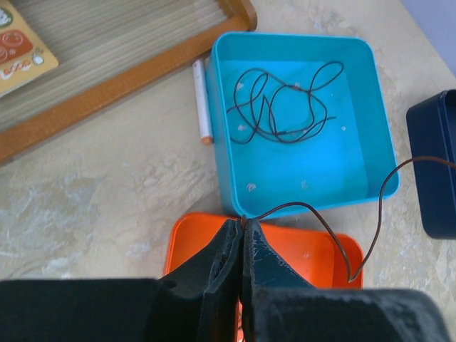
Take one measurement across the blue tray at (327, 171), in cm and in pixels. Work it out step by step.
Actual size ≈ 19.2 cm
Edge pixels: (212, 128), (384, 108)
Apparent size = √((384 - 212)² + (128 - 108)²) = 173 px
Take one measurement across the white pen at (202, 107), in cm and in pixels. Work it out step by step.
Actual size ≈ 9.5 cm
Edge pixels: (197, 60), (207, 144)
Apparent size = √((207 - 197)² + (144 - 60)²) = 85 px
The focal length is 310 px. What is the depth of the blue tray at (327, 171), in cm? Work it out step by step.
Depth = focal length × actual size / apparent size = 310 × 19.2 / 173 = 34.4 cm
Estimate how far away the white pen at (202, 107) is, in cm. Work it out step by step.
Depth = focal length × actual size / apparent size = 310 × 9.5 / 85 = 34.6 cm
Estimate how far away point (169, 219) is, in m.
0.309
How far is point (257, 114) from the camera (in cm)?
35.4
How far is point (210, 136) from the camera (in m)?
0.323
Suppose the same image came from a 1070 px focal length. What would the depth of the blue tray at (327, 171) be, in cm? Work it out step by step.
Depth = focal length × actual size / apparent size = 1070 × 19.2 / 173 = 118.8 cm
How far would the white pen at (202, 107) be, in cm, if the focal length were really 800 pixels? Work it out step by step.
Depth = focal length × actual size / apparent size = 800 × 9.5 / 85 = 89.4 cm
